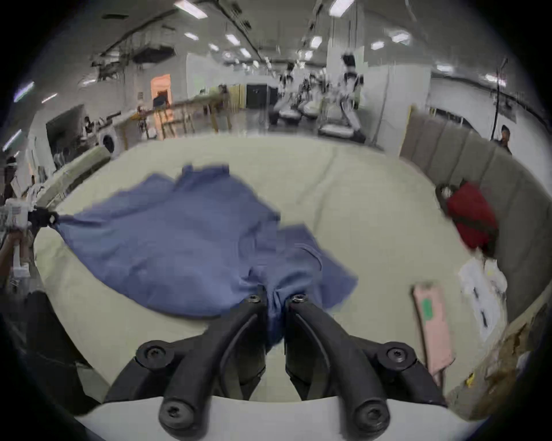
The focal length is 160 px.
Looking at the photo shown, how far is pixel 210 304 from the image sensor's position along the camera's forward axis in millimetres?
149

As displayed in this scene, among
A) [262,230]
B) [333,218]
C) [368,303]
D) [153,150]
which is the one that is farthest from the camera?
[153,150]

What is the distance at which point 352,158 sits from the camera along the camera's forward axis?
2.065ft

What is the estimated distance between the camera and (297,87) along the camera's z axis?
105.67 inches

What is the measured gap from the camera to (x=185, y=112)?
7.254ft

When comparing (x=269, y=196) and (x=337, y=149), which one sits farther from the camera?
(x=337, y=149)

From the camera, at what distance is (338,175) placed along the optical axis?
1.560ft

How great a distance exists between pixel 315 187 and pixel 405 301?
32.6 centimetres

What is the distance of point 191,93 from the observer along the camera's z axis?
458.4 cm

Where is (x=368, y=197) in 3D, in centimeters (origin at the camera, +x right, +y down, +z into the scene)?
(24.8, -6.1, 39.1)

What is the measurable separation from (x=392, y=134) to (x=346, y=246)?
2.990m

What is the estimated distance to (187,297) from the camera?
15.1cm

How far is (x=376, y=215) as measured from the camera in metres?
0.339

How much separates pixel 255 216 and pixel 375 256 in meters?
0.230

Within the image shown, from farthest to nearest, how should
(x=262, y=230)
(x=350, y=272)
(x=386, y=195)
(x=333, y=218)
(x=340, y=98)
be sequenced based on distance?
(x=340, y=98) > (x=386, y=195) > (x=333, y=218) > (x=262, y=230) > (x=350, y=272)

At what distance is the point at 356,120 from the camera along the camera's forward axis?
1.888 m

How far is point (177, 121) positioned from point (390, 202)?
3.312m

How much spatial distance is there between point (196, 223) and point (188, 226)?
1.6 cm

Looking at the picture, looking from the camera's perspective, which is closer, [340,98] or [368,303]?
[368,303]

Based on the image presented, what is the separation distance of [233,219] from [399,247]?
331 mm

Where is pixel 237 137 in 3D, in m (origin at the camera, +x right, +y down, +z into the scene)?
(-0.203, -0.444, 0.785)

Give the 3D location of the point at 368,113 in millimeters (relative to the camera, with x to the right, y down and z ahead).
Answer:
(1904, -2214, 2535)

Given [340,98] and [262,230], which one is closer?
[262,230]
